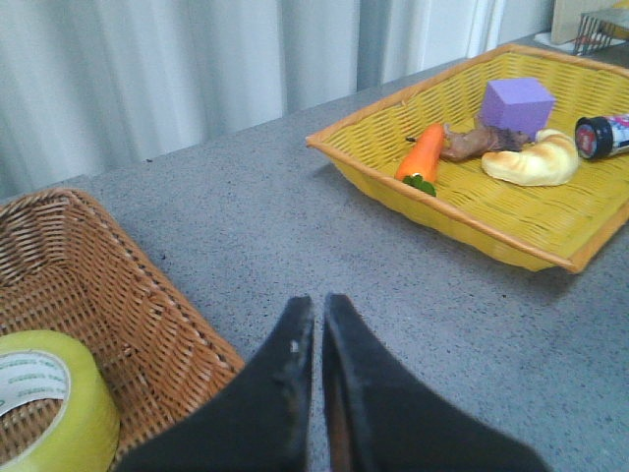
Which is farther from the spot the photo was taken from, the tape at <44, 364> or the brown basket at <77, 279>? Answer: The brown basket
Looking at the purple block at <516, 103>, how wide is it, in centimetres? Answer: 7.7 centimetres
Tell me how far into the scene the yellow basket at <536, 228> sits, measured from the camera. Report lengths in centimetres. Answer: 47.1 centimetres
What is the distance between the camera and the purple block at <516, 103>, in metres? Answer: 0.556 metres
